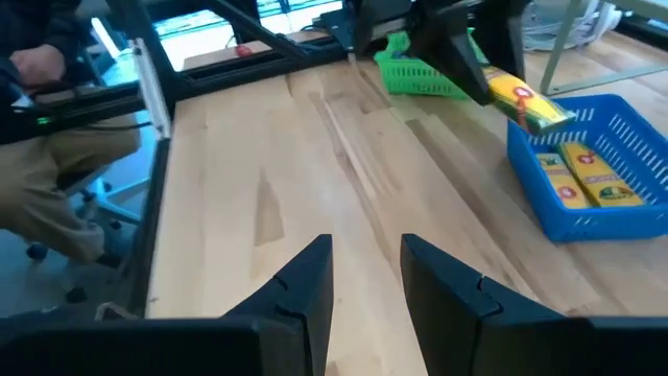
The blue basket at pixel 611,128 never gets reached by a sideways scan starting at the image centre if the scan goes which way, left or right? left
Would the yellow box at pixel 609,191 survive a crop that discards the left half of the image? yes
